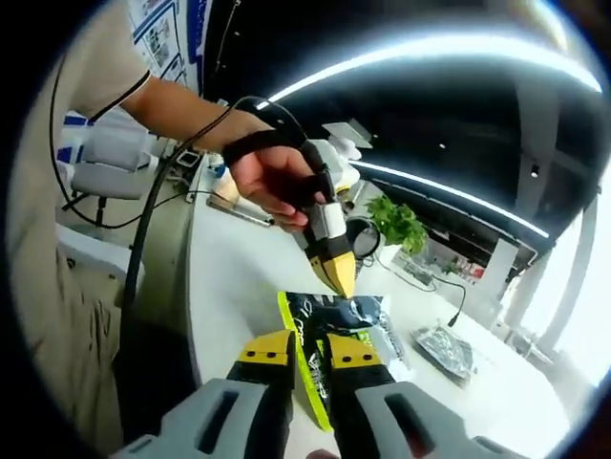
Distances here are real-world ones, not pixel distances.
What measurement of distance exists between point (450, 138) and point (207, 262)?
10.834 feet

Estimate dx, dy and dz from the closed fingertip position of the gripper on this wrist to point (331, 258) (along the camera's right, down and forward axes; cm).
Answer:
(0.3, -3.3, 6.5)

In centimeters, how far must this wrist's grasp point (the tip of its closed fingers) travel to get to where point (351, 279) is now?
7.4

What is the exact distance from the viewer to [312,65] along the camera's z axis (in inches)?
94.09

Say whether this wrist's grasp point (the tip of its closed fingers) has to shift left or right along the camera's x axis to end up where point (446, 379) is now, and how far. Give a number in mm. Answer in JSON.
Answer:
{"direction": "right", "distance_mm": 171}

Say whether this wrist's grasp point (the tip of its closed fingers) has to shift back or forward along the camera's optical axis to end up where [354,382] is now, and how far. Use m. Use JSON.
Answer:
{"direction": "back", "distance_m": 0.068}

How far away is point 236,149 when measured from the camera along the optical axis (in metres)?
0.206

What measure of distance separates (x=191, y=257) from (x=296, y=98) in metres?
4.516

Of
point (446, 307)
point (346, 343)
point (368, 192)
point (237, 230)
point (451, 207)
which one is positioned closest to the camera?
point (346, 343)

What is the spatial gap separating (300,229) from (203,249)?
0.137m

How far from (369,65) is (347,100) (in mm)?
1111

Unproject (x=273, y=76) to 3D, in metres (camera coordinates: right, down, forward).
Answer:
(-0.871, -3.197, 3.067)

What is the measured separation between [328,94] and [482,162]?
2845 mm

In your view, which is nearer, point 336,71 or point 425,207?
point 336,71

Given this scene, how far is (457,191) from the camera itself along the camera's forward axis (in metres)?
3.276

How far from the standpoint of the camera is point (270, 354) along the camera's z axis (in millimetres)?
76

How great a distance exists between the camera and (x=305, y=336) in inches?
5.76

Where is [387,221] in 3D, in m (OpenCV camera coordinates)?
(0.324, -0.064, 0.894)

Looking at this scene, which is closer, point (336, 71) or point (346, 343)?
point (346, 343)

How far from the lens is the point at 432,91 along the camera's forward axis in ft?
5.577

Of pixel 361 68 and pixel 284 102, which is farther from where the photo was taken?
pixel 284 102

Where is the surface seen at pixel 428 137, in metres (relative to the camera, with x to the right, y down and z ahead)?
(1.790, -1.577, 2.624)

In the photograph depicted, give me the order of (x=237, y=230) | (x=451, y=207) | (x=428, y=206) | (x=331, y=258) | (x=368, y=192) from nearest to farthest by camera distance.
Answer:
1. (x=331, y=258)
2. (x=237, y=230)
3. (x=451, y=207)
4. (x=428, y=206)
5. (x=368, y=192)

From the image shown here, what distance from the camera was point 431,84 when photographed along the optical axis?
5.283 ft

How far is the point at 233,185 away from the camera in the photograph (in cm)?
52.9

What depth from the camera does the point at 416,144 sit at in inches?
119.32
